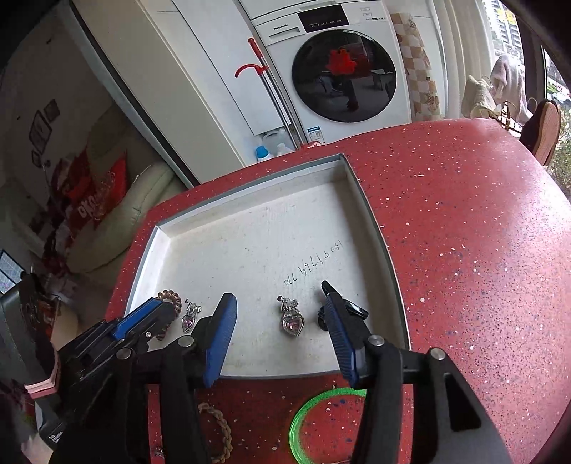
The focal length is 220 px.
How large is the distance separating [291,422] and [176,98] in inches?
37.33

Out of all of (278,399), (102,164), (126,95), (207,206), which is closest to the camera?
(278,399)

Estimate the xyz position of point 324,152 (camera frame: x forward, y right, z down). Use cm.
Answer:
(29.9, 6.7, -13.4)

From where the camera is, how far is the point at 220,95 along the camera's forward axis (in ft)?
2.639

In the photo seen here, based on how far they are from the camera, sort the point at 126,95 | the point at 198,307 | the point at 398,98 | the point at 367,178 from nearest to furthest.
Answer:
1. the point at 198,307
2. the point at 367,178
3. the point at 126,95
4. the point at 398,98

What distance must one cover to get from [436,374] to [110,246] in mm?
1181

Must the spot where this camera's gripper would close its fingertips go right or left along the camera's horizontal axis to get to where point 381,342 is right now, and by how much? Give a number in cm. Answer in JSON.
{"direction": "right", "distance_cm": 3.9}

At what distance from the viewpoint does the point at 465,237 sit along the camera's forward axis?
145 mm

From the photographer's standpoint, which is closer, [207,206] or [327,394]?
[327,394]

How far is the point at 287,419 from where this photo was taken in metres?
0.125

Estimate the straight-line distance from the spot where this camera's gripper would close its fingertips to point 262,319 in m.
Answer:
0.061

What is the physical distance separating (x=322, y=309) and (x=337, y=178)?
0.155m

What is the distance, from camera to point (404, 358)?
0.225ft

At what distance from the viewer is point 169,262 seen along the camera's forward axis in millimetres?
288

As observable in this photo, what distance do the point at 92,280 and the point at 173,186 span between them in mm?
922

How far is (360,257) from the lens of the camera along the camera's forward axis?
17.8 cm

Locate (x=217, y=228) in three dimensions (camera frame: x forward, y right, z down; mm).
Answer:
(283, -82, -20)

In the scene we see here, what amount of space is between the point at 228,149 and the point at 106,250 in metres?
0.797

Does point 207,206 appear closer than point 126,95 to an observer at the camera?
Yes

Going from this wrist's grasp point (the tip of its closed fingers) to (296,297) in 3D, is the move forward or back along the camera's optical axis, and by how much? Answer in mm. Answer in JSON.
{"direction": "forward", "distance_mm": 52}

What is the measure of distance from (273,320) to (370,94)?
107.6cm

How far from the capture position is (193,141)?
0.808 m

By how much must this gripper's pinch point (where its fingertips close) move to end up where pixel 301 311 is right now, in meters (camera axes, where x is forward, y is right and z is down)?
(0.042, 0.017, 0.018)

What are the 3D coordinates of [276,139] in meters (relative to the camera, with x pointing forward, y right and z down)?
(1.080, -0.017, -0.555)

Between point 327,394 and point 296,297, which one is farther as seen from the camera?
point 296,297

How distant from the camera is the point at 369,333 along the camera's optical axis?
0.267 ft

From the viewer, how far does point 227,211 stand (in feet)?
0.932
